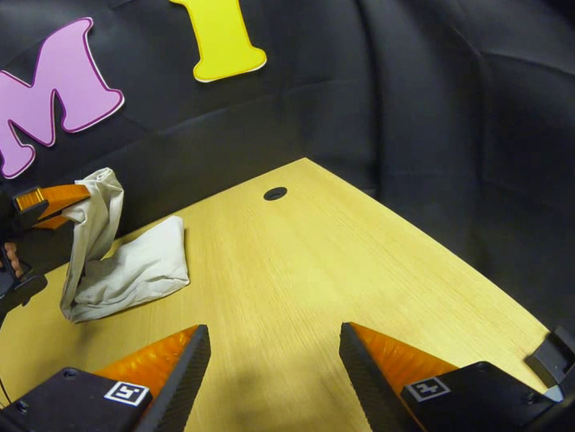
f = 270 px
Q1. checking depth order, the spot at pixel (x=381, y=114) or the spot at pixel (x=352, y=244) nearer the camera? Reply in plain English.
A1. The spot at pixel (x=352, y=244) is nearer.

Q2. What depth does the camera see the spot at pixel (x=56, y=259) at? Reply in plain English.
A2. It's roughly 51.8 cm from the lens.

Q3. how far between the spot at pixel (x=56, y=259) and the spot at pixel (x=263, y=38)
Reply in plain English.
A3. The distance is about 88.4 cm.

Q4. what depth is the spot at pixel (x=430, y=344) at
Reply in plain English.
A4. Around 19.7 cm.

Q5. What's the camera's distance to the spot at pixel (x=263, y=38)? Reply in plain English.
A5. It's about 48.4 cm away.

